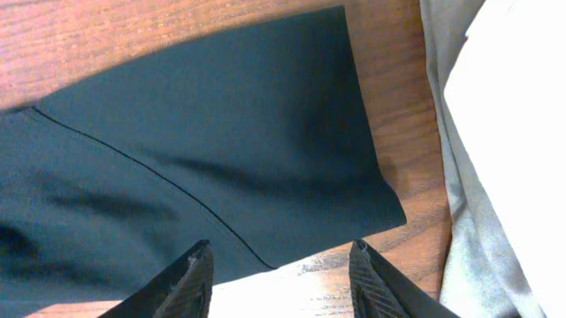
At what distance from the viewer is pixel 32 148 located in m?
0.188

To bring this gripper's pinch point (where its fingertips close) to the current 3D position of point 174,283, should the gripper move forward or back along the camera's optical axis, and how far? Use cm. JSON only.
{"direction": "back", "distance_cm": 3.0}

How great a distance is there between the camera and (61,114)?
0.184 meters

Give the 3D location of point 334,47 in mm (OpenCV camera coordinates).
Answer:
(30, -60, 156)

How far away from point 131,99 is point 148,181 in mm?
52

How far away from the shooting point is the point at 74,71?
18.3 centimetres

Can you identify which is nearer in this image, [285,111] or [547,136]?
[547,136]

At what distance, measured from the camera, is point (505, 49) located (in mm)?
114

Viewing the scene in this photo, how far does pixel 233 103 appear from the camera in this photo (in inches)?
6.54

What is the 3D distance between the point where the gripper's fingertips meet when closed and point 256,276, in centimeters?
8.3

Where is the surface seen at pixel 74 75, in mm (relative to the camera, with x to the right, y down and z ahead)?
(-132, -53, 183)

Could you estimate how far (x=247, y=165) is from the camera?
0.166 metres

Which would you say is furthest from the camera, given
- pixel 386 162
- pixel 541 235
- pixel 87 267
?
pixel 87 267

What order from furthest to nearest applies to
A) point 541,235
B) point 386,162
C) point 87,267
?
point 87,267 > point 386,162 > point 541,235

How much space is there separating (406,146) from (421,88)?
3.1cm

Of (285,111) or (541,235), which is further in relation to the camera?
(285,111)

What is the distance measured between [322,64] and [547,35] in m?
0.093

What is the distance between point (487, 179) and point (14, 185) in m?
0.270

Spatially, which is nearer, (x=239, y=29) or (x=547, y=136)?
(x=547, y=136)

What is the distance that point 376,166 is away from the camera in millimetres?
155

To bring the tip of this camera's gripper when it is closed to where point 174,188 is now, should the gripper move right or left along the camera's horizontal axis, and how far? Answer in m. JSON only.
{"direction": "left", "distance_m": 0.063}

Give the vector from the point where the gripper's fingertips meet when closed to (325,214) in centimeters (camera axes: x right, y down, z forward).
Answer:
(2.5, -0.4, 6.1)

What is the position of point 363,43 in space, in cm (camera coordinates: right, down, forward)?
(4.5, -6.2, 15.4)

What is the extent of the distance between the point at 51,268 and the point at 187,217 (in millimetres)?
102

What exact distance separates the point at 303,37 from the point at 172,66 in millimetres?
79

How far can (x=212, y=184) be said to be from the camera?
0.551 feet

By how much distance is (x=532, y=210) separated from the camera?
0.362 feet
